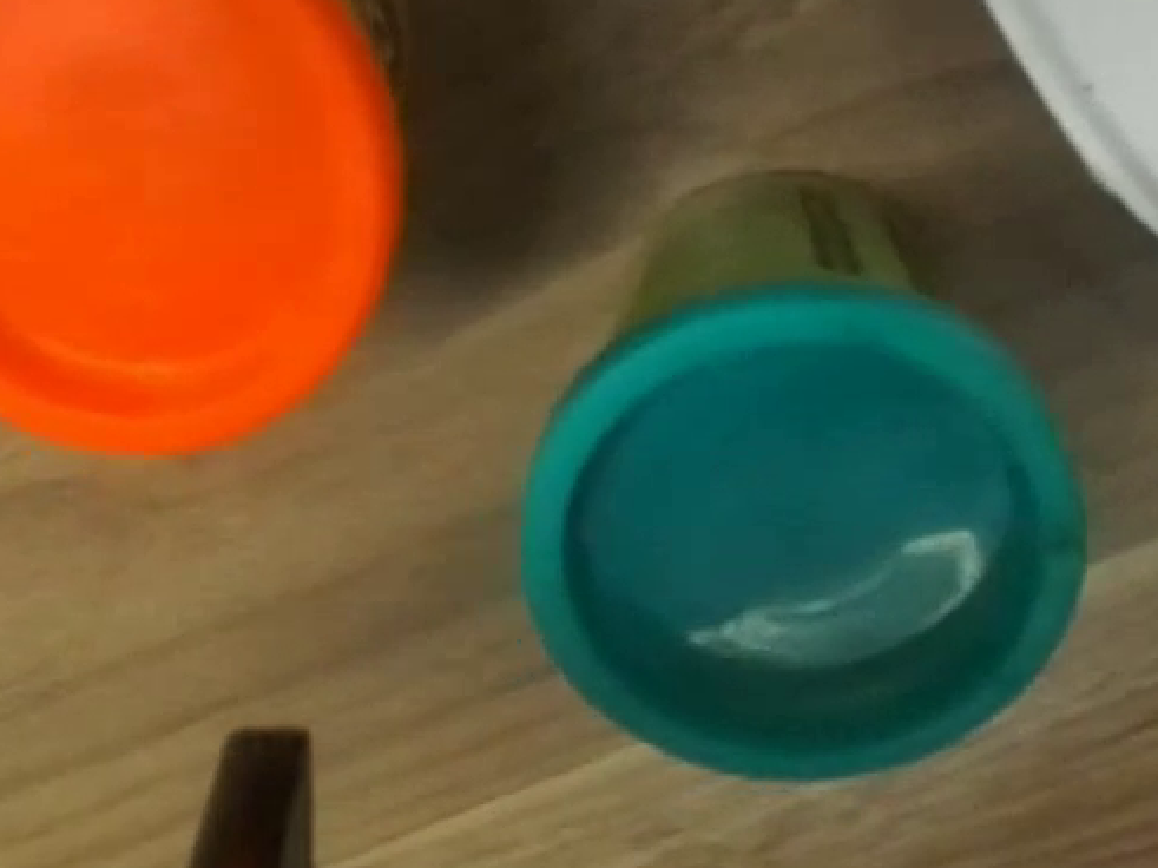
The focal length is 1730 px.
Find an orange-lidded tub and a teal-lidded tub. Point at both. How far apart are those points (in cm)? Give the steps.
Orange-lidded tub: at (116, 156), depth ≈ 15.1 cm
Teal-lidded tub: at (800, 524), depth ≈ 16.0 cm
Difference across the image ≈ 6.9 cm
Depth difference = 16.0 - 15.1 = 0.9 cm
Distance = √(difference across the image² + depth difference²) = √(6.9² + 0.9²) = 7.0 cm
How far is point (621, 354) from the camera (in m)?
0.149
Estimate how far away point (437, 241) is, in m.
0.205
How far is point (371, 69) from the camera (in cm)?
14.4
